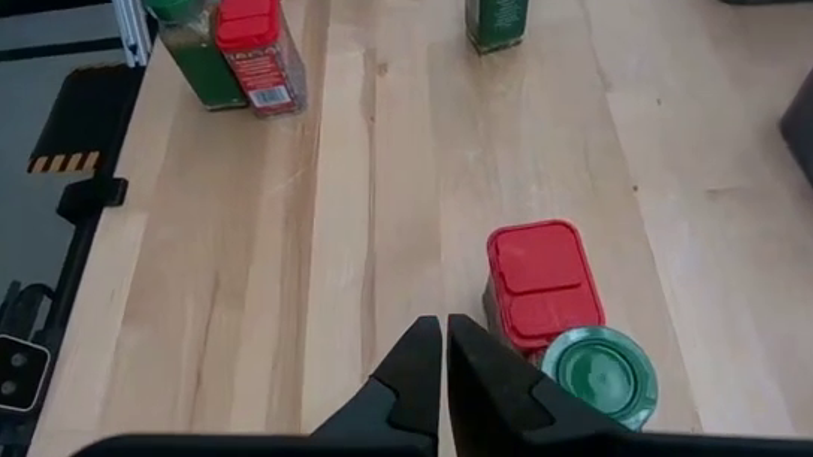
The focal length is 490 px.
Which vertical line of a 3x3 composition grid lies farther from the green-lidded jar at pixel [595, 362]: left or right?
left

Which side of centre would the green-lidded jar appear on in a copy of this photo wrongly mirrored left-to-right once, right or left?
left

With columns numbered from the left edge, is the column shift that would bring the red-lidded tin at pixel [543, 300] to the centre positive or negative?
negative

